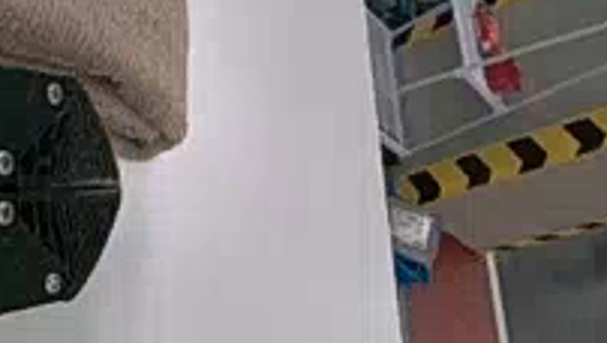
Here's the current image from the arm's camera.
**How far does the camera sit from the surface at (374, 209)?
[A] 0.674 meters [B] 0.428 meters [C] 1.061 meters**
[B] 0.428 meters

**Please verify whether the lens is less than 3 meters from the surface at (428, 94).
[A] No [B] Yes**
[B] Yes

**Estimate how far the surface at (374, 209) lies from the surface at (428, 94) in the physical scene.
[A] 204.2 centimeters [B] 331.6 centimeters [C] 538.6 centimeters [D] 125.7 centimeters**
[A] 204.2 centimeters

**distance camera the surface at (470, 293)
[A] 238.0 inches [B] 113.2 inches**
[B] 113.2 inches

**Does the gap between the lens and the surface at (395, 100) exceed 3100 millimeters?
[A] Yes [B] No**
[B] No

